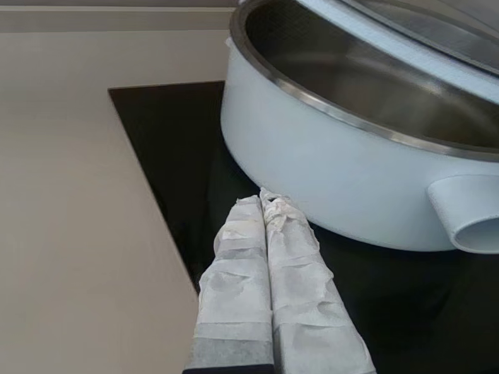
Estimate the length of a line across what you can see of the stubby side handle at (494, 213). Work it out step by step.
Actual span ~ 5.4 cm
Edges: (494, 176), (494, 253)
Apparent span = 253 - 176 = 77 px
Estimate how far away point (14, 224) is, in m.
0.31
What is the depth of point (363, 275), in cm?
32.7
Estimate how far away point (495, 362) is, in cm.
28.4
